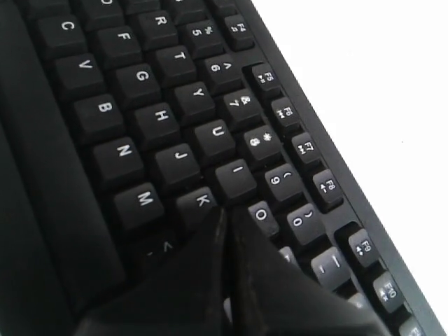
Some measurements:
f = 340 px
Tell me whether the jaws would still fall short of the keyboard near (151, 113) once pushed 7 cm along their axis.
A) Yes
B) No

B

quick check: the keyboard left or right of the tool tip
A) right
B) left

B

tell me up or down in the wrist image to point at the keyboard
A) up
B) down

A

